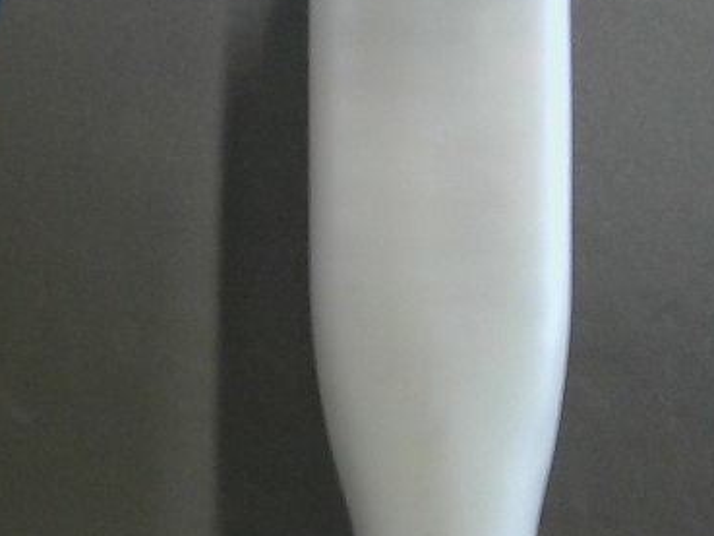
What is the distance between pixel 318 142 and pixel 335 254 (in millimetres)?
19

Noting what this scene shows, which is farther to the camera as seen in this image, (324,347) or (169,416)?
(169,416)

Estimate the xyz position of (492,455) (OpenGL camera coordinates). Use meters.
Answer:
(0.019, -0.027, -0.127)

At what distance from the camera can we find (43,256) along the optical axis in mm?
199

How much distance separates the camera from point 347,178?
5.29 inches

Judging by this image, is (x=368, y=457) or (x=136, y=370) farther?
(x=136, y=370)

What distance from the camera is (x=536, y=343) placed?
0.431 feet

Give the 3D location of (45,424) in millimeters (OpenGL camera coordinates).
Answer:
(-68, -34, -195)

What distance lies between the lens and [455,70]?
133 mm

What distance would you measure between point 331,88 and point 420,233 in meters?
0.027

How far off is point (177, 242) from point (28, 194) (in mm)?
36

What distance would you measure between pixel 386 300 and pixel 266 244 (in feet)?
0.240

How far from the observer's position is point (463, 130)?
0.433 feet

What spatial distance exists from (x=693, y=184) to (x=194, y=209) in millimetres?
111

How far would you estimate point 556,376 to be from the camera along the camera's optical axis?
0.441ft

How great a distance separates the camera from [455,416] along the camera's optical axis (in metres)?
0.128

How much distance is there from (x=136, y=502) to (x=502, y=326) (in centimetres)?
10.2

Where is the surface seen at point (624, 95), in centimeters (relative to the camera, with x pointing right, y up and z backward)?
(6.0, 3.9, -20.1)

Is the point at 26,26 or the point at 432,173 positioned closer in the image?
the point at 432,173

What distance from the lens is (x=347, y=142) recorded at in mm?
135

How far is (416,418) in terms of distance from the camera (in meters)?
0.128
